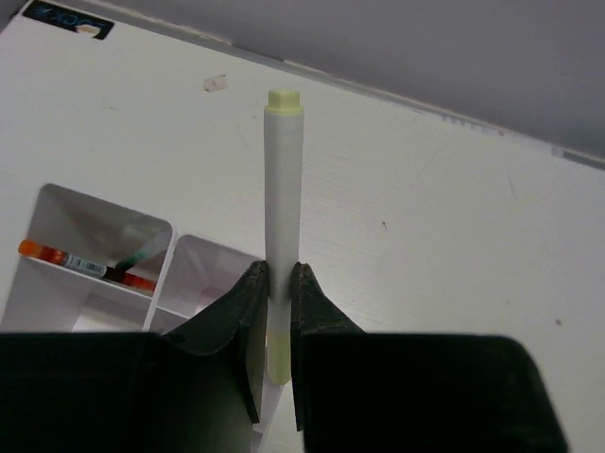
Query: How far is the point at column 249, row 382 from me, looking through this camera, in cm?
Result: roughly 7.8 cm
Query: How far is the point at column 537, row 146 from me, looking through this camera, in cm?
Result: roughly 47.9 cm
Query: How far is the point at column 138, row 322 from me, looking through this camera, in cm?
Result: roughly 33.7 cm
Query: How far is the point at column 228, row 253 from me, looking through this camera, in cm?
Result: roughly 24.7 cm
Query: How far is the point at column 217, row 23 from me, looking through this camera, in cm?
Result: roughly 47.4 cm
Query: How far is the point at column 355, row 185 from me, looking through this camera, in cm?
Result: roughly 42.1 cm
